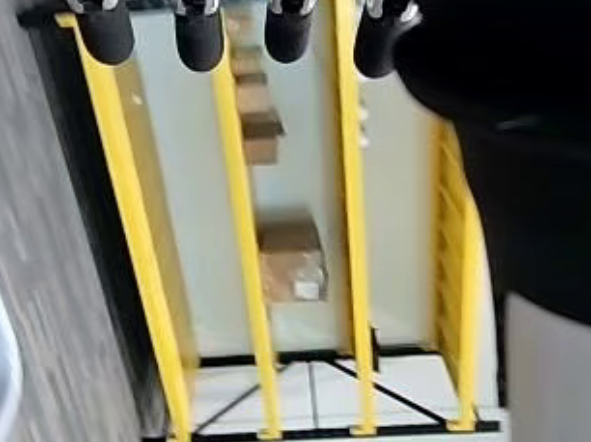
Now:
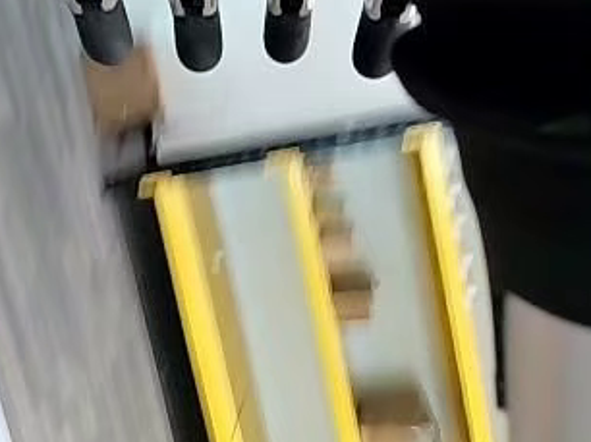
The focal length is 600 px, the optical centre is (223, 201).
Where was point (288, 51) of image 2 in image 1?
on the gripper
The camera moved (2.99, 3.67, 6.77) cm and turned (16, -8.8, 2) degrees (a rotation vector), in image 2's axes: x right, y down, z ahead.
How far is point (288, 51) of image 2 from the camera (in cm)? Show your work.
Same point in image 1: it moves with the camera, so can't triangulate
Estimated depth ≈ 18.9 cm
